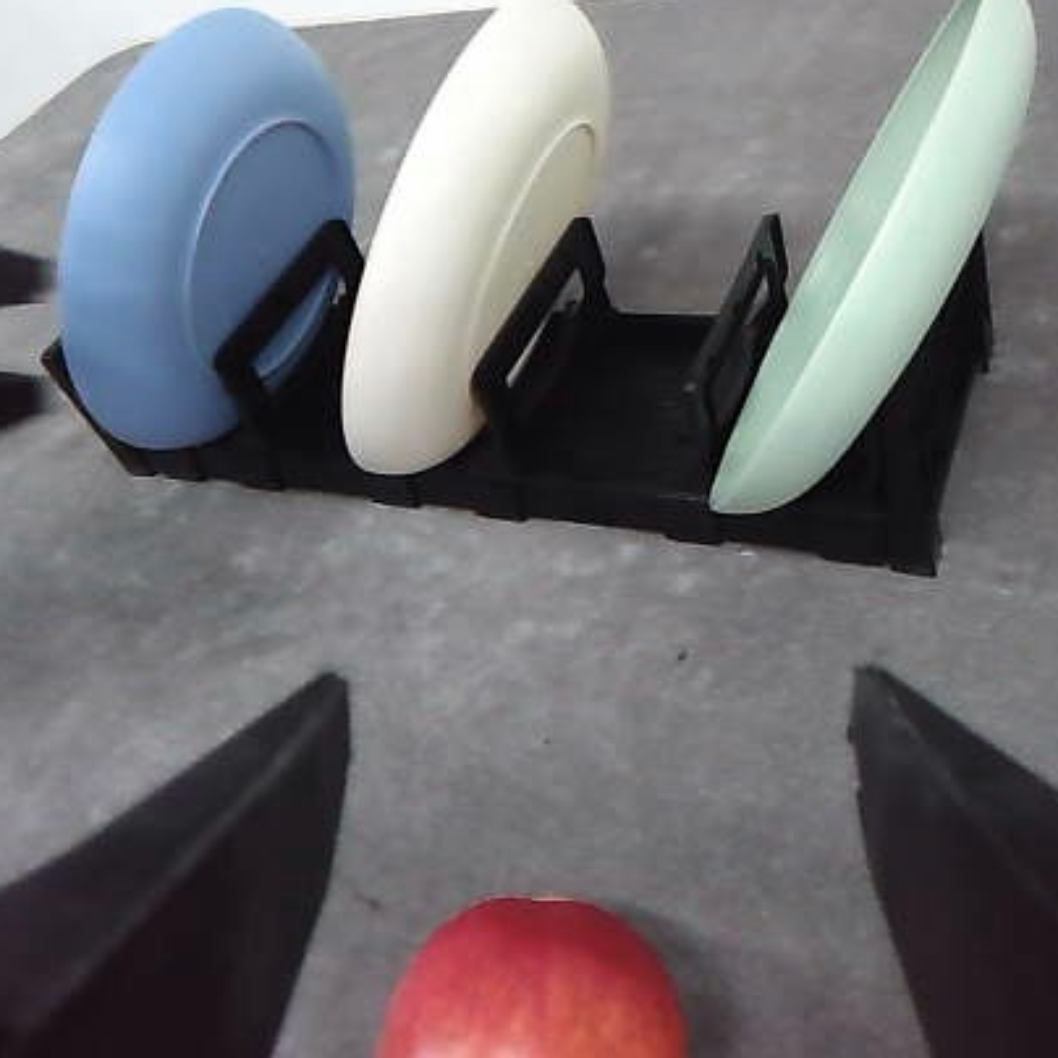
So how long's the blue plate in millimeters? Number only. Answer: 181
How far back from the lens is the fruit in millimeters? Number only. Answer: 287
